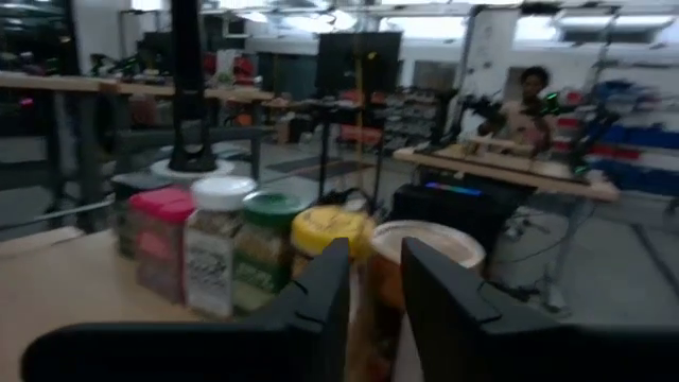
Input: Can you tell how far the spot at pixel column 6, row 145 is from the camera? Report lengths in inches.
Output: ~94.2 in.
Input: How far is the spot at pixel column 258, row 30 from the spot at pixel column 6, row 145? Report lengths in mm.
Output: ~4104 mm.
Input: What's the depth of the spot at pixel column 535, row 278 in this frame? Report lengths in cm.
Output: ~233.9 cm.
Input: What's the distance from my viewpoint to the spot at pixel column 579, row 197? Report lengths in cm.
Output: ~207.7 cm.
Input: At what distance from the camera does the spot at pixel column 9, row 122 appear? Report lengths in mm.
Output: ~2263 mm.
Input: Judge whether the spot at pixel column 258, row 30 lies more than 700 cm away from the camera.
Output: Nope.
